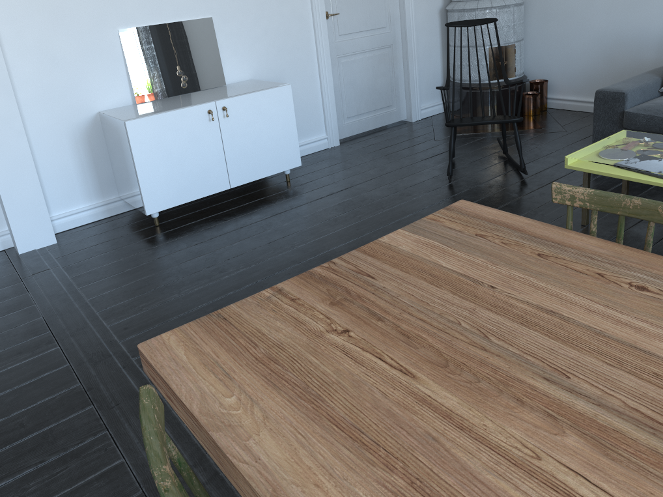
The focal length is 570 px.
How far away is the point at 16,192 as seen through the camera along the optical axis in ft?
11.4

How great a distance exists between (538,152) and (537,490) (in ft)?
12.7

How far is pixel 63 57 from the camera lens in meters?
3.56

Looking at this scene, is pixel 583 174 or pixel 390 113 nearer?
pixel 583 174

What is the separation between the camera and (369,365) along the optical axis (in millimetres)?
1082

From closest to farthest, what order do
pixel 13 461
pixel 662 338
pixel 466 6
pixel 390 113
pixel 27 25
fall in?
pixel 662 338 < pixel 13 461 < pixel 27 25 < pixel 466 6 < pixel 390 113

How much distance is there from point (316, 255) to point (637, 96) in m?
2.53

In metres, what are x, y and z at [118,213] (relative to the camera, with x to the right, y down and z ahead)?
(-1.51, -0.25, 4.07)

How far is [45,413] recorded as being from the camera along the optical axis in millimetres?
2203

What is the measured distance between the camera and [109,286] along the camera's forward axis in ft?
10.1

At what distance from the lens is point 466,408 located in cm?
96

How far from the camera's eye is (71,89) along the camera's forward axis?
143 inches

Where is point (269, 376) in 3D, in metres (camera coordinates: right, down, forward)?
(-0.11, 0.23, 1.08)

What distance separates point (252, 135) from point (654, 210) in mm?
2969

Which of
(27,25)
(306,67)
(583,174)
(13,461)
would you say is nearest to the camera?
(13,461)

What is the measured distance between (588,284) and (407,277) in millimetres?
390

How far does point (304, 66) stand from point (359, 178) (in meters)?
1.19

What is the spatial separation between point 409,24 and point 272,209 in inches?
100.0

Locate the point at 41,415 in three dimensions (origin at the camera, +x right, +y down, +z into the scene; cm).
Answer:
(-106, 61, 219)

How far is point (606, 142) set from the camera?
10.7m

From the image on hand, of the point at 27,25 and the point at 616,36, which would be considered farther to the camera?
the point at 616,36

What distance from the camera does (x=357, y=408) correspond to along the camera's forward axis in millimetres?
983

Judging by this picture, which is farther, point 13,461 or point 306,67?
point 306,67
